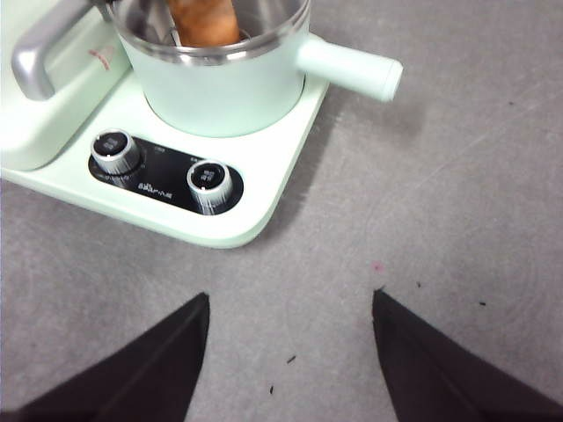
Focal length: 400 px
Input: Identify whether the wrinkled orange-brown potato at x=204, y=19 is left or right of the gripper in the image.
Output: left
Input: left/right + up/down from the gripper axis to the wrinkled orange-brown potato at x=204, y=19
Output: left by 65 millimetres / up by 98 millimetres
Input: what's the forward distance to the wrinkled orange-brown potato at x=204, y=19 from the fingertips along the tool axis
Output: 237 millimetres
